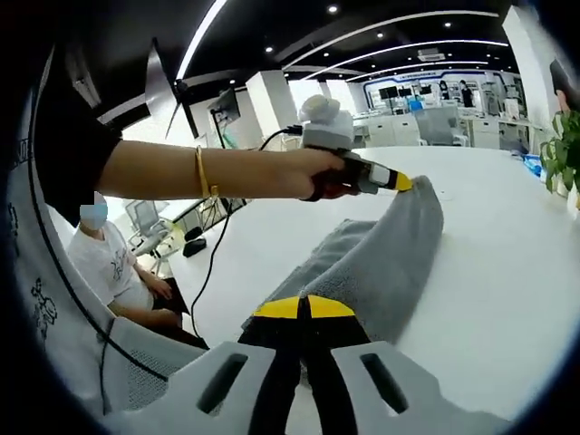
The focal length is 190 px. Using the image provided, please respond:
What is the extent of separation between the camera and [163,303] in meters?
0.63

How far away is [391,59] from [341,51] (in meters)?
2.01

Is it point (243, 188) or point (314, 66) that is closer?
point (243, 188)

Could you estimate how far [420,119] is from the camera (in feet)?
5.95

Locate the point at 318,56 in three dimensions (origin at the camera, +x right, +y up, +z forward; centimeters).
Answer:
(54.5, 446.2, 414.1)

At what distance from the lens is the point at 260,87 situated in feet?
13.27

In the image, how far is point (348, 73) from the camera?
5.37 meters

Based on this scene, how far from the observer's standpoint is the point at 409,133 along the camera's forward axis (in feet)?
7.21

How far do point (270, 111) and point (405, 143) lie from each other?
131.17 inches

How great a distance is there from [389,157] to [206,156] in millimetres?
879

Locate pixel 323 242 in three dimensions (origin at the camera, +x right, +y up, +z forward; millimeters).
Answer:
(55, -69, 422)

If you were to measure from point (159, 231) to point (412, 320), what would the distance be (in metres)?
2.77

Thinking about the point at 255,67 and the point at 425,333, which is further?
the point at 255,67

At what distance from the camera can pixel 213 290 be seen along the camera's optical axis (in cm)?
38.0

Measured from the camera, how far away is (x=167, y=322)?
55.0 cm

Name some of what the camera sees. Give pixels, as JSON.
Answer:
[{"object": "white table", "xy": [507, 272]}]

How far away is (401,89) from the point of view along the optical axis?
4504mm
